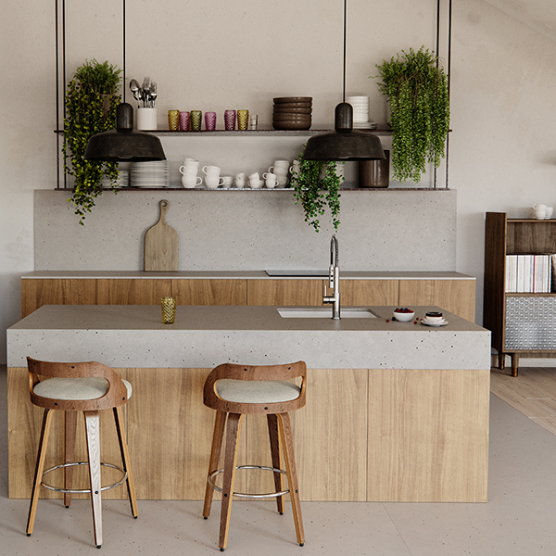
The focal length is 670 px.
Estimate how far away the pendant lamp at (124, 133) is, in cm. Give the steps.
Endpoints: (83, 156), (165, 156)
Physical size ~ 38.0 cm
Size in the image = 165 - 83 = 82 px
Depth = focal length * physical size / size in the image = 670 * 38.0 / 82 = 310.5 cm
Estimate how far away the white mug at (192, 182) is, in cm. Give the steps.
Endpoints: (181, 181), (202, 181)
Physical size ~ 17.9 cm
Size in the image = 202 - 181 = 21 px
Depth = focal length * physical size / size in the image = 670 * 17.9 / 21 = 571.1 cm
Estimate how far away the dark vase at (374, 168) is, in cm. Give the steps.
Endpoints: (384, 149), (384, 187)
Physical size ~ 31.8 cm
Size in the image = 187 - 149 = 38 px
Depth = focal length * physical size / size in the image = 670 * 31.8 / 38 = 560.7 cm
